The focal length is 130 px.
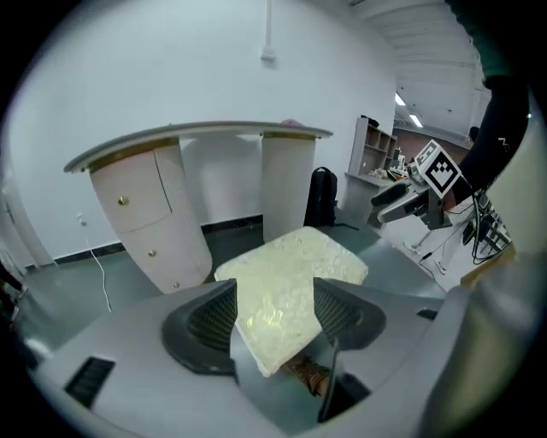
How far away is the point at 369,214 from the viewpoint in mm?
1099

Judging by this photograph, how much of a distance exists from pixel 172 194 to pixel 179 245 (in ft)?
0.598

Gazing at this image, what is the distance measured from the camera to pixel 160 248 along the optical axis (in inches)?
13.25

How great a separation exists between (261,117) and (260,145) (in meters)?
0.166

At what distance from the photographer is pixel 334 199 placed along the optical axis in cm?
89.7

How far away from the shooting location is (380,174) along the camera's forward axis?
1119 mm

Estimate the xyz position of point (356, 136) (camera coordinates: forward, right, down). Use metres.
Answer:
(0.900, 0.723, -0.715)

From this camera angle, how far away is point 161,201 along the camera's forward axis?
0.310 m

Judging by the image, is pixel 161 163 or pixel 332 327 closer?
pixel 332 327

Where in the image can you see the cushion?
(291, 269)

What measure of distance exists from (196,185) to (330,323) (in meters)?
0.868

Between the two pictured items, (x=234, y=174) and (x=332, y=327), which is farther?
(x=234, y=174)

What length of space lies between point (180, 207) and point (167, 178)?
11.8cm

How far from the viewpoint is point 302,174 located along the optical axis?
51.6 centimetres

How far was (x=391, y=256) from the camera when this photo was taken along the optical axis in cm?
76.8

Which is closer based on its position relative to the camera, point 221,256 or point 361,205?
point 221,256

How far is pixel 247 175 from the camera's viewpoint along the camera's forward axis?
32.21 inches

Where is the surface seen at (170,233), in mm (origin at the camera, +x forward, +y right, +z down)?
(362, -344, 50)
